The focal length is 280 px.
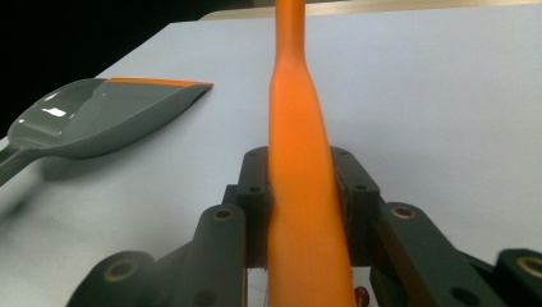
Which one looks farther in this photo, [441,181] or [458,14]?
[458,14]

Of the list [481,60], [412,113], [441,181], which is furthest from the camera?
[481,60]

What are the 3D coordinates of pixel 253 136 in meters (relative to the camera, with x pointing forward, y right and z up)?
(0.218, -0.013, 0.013)

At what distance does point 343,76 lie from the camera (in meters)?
0.244

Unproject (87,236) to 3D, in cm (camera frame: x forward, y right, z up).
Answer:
(18.8, -12.5, -5.7)

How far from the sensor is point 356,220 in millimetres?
76

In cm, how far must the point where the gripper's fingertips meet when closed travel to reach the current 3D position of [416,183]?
8.3

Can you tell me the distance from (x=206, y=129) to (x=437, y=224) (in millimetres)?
181

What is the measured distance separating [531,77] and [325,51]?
163 mm

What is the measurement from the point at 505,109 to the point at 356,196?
16.5cm

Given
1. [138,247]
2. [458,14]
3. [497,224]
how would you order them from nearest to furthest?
[497,224] < [138,247] < [458,14]

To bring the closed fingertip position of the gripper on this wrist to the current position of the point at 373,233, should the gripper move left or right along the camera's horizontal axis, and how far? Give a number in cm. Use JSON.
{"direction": "right", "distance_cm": 1.8}

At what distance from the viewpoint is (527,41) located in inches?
8.42

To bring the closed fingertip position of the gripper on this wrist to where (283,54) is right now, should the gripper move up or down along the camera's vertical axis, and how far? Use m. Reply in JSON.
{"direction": "up", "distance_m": 0.045}

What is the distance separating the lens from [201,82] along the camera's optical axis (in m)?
0.303

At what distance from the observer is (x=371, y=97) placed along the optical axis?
214 millimetres

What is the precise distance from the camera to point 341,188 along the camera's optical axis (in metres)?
0.080

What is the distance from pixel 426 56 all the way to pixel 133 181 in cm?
26.1

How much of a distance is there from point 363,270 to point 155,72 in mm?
348

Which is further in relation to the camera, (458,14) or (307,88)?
(458,14)

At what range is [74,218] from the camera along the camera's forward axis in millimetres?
204

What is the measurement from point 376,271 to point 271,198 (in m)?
0.034

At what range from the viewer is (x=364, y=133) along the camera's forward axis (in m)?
0.189

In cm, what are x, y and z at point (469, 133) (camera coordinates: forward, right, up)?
(16.7, 12.1, 1.2)

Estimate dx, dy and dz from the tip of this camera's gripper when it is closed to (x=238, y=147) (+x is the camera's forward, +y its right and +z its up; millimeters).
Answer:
(101, -33, 10)

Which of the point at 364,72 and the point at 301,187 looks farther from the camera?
the point at 364,72

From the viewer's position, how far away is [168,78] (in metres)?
0.336
